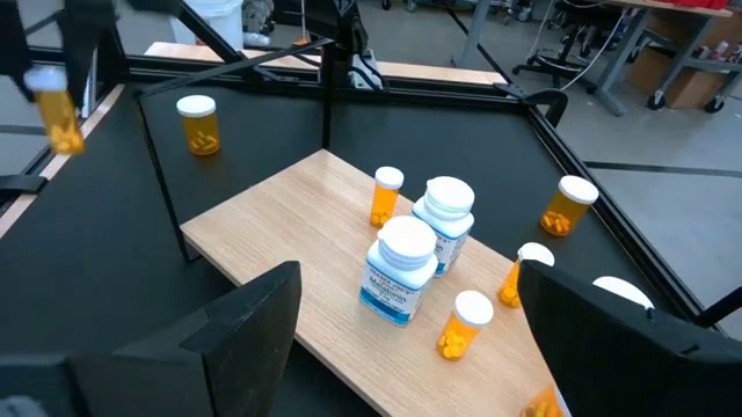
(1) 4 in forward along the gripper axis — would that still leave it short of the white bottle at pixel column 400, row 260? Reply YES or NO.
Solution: YES
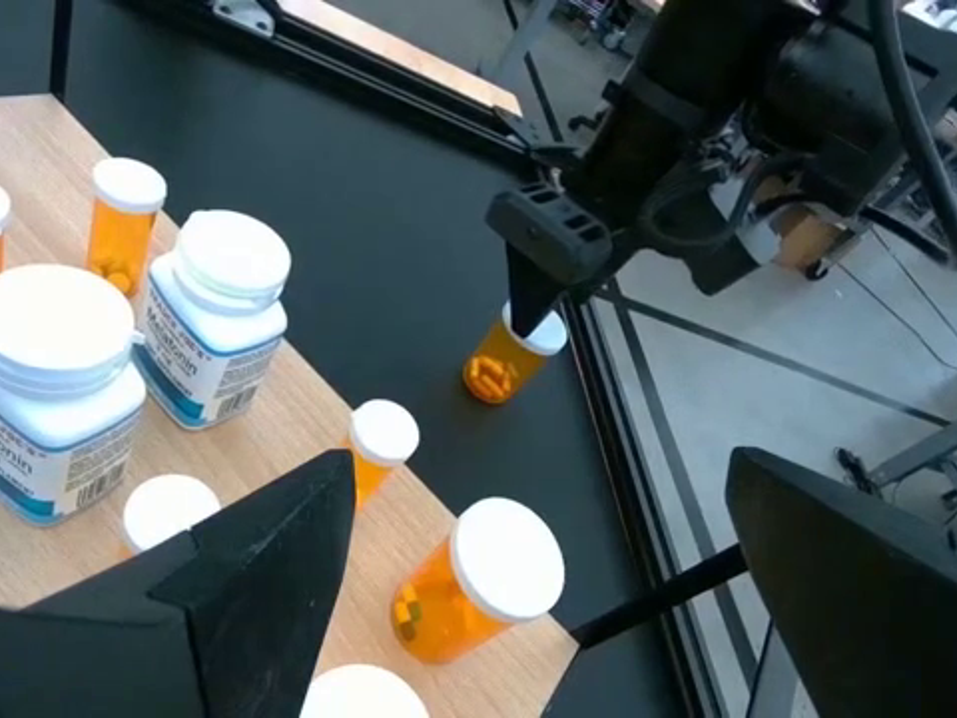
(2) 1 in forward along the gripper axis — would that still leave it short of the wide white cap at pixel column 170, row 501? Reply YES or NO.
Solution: YES
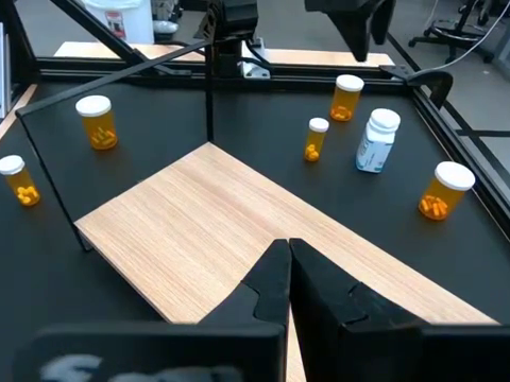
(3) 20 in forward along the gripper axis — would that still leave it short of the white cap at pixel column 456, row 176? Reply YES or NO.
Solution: NO
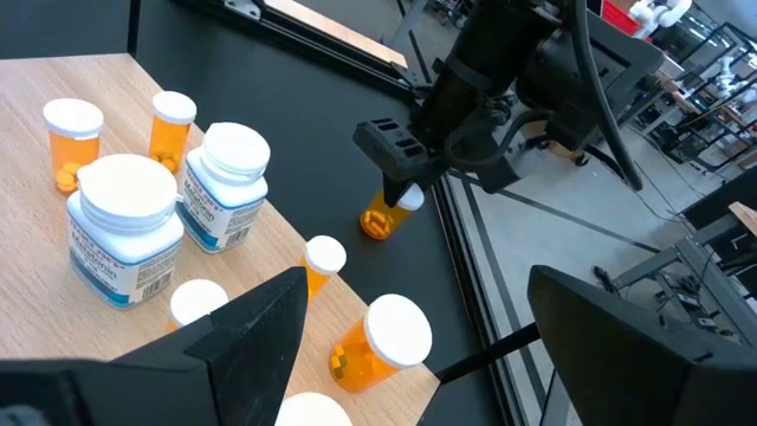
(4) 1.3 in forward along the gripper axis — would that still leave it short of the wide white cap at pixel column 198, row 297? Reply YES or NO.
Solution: YES
